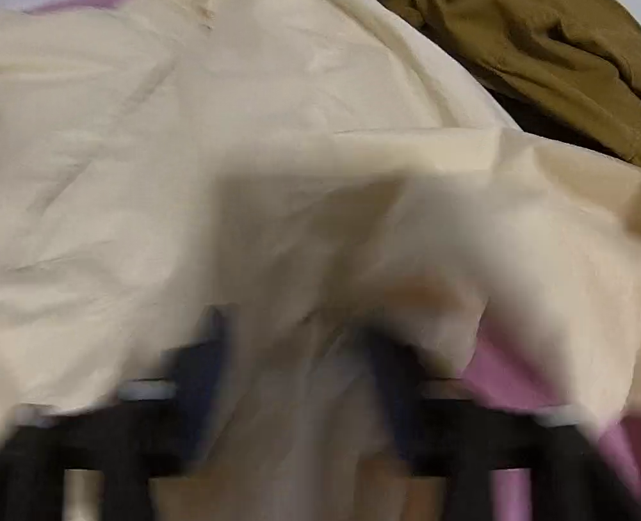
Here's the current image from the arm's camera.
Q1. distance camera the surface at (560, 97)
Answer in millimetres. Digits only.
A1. 198

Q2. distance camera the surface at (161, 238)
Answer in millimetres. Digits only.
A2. 203

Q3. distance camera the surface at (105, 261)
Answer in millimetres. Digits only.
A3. 191

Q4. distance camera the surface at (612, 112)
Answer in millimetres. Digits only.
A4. 192

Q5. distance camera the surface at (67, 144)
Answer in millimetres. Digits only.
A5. 236

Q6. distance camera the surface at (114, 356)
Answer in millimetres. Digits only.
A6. 145

